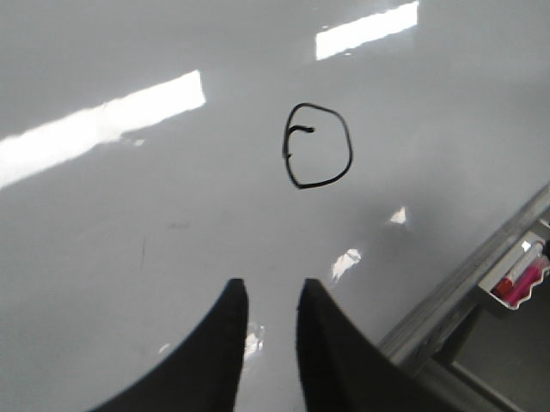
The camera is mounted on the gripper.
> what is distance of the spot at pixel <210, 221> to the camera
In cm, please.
around 24.0 centimetres
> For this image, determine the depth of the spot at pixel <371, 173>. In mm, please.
around 321 millimetres
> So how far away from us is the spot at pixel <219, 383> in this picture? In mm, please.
around 68 millimetres
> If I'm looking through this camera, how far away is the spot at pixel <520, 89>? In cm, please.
around 48.5 centimetres
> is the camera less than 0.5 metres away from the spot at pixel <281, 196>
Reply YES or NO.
YES
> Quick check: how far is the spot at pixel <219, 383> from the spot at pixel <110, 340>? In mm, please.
around 150 millimetres
